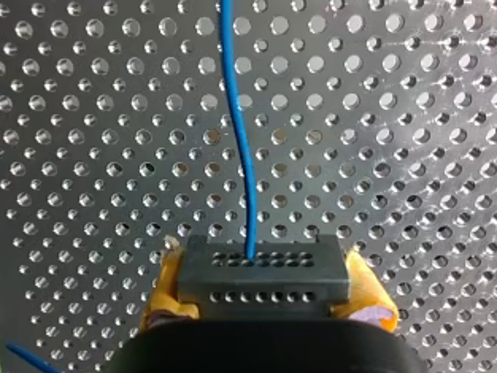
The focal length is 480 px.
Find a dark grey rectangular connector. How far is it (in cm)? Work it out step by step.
Pixel: (286, 284)
Opposite edges: (178, 278), (346, 276)
Apparent size = sqrt((346 - 178)^2 + (278 - 276)^2) = 168 px
Real size: about 4.1 cm
Distance from the camera = focal length * real size / apparent size = 480 * 4.1 / 168 = 11.7 cm
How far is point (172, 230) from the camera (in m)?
0.304
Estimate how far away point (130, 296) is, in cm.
32.5
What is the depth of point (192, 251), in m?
0.127
